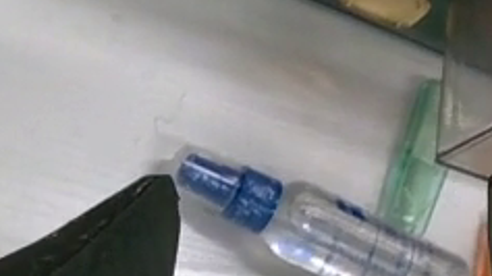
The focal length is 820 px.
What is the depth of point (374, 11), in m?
0.364
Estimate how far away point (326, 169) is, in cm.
36.2
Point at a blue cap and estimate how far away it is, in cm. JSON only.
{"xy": [243, 196], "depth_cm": 31.1}
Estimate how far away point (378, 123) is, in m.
0.387
